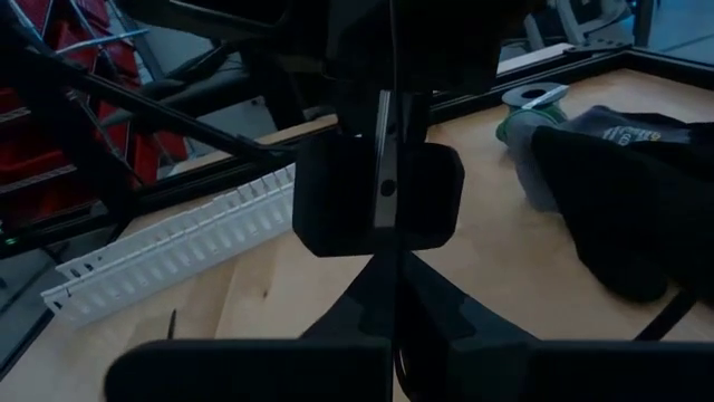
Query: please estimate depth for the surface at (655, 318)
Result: 20.1 centimeters
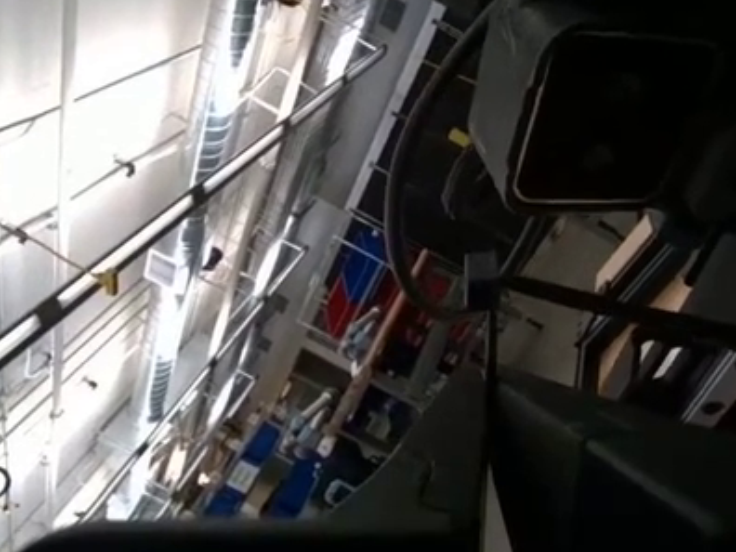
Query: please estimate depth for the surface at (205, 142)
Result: 421.9 centimeters
